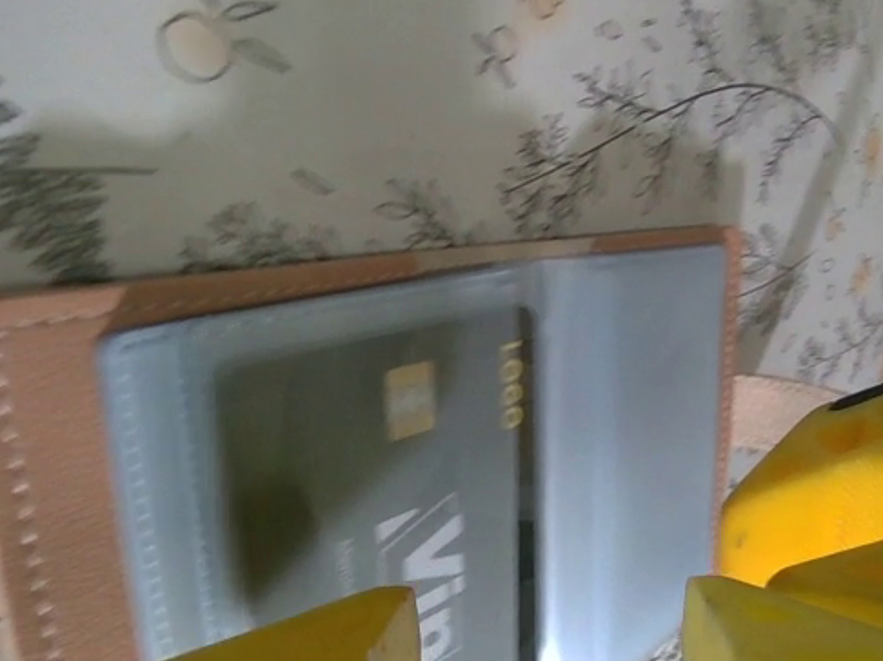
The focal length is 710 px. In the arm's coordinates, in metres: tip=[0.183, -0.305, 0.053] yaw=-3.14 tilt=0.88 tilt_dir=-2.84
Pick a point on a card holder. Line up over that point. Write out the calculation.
Card holder: at (42, 463)
Where the gripper would land: (402, 543)
Offset right in the image ≈ -0.045 m
Offset up in the image ≈ 0.025 m
Image right, in the arm's axes = (cos(yaw), sin(yaw)) = (cos(-3.14), sin(-3.14)) = (-1.000, -0.002)
Image up, in the arm's axes = (-sin(yaw), cos(yaw)) = (0.002, -1.000)
Move = offset right × image right + offset up × image up = -0.045 × (-1.000, -0.002) + 0.025 × (0.002, -1.000) = (0.045, -0.025) m
Goal = tip + move = (0.183, -0.305) + (0.045, -0.025) = (0.228, -0.330) m
Distance to move = √(0.045² + (-0.025)²) = 0.051 m
Lined up before the move (within 0.02 m)? 0.051 ≥ 0.02, so no
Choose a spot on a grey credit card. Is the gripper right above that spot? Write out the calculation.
Grey credit card: at (342, 463)
Where the gripper would land: (402, 543)
Offset right in the image ≈ -0.010 m
Offset up in the image ≈ 0.016 m
Image right, in the arm's axes = (cos(yaw), sin(yaw)) = (cos(-3.14), sin(-3.14)) = (-1.000, -0.002)
Image up, in the arm's axes = (-sin(yaw), cos(yaw)) = (0.002, -1.000)
Move = offset right × image right + offset up × image up = -0.010 × (-1.000, -0.002) + 0.016 × (0.002, -1.000) = (0.010, -0.016) m
Goal = tip + move = (0.183, -0.305) + (0.010, -0.016) = (0.193, -0.321) m
Distance to move = √(0.010² + (-0.016)²) = 0.019 m
Lined up (within 0.02 m)? 0.019 < 0.02, so yes
